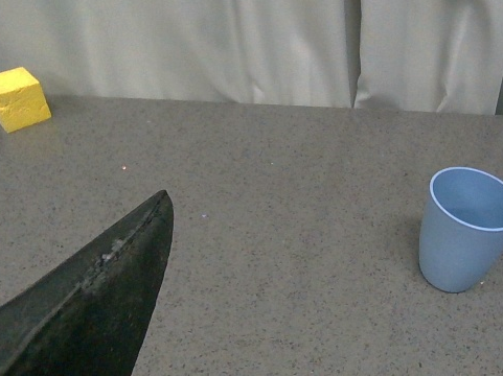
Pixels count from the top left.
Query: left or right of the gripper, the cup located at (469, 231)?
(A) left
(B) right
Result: B
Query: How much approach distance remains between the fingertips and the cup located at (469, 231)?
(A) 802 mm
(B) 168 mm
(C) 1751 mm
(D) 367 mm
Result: B
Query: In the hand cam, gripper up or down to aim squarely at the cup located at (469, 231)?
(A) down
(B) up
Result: A
